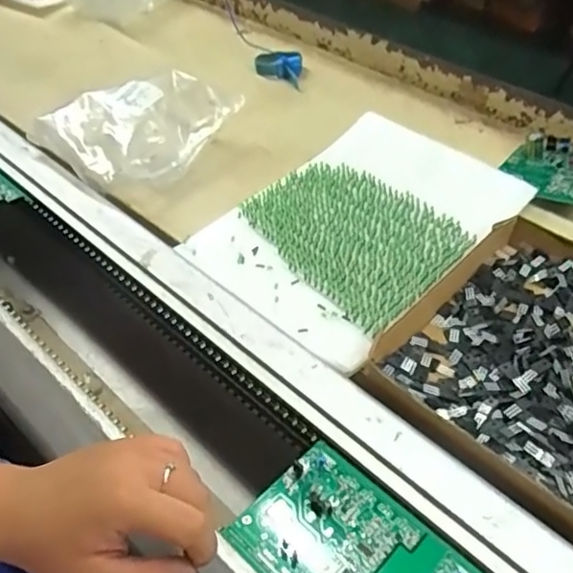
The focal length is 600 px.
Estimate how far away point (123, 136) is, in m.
0.616
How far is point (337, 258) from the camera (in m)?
0.570
